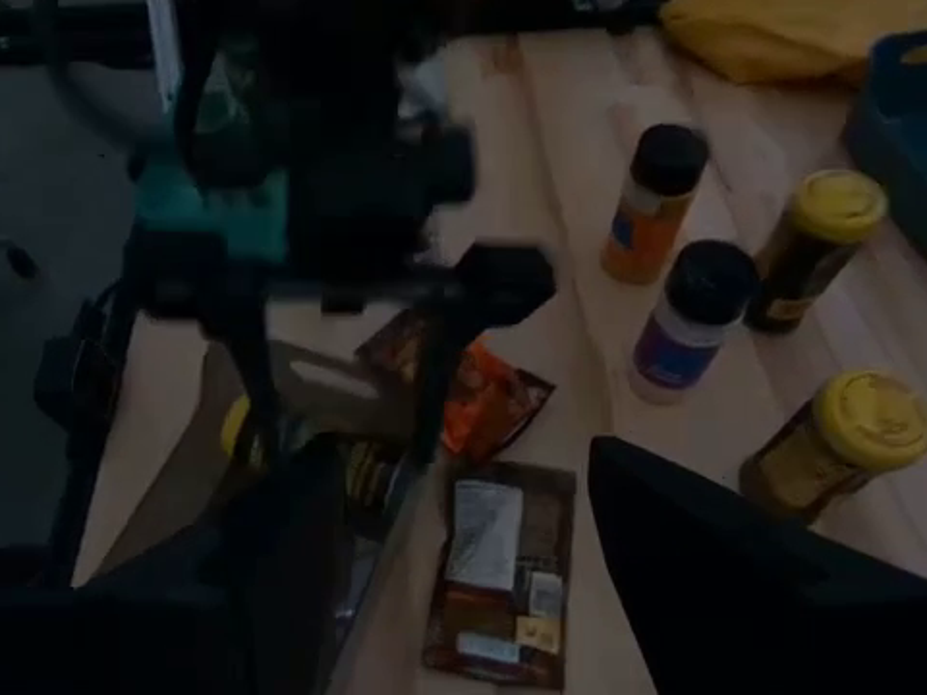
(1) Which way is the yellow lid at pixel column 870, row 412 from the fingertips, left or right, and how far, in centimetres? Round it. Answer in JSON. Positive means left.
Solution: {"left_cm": -20}
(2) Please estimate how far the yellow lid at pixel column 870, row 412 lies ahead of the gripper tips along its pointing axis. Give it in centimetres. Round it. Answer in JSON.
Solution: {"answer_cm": 17}
